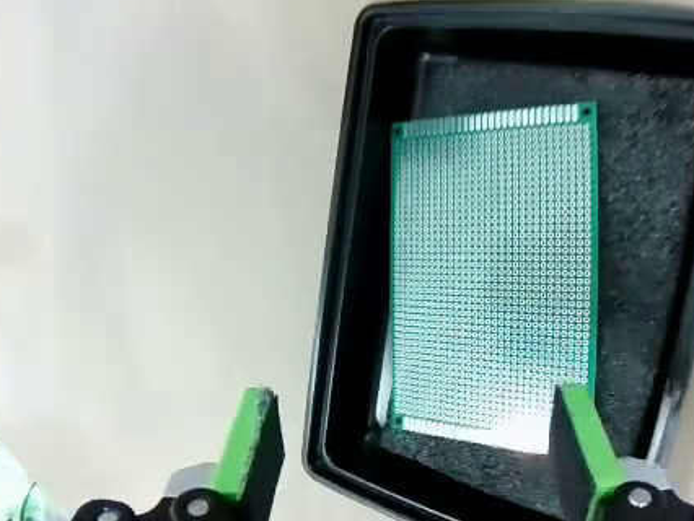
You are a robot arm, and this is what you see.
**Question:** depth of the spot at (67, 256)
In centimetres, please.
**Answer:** 40.3cm.

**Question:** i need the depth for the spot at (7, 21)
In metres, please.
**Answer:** The spot at (7, 21) sits about 0.485m away.

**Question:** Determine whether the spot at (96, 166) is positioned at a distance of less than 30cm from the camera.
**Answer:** Nope.

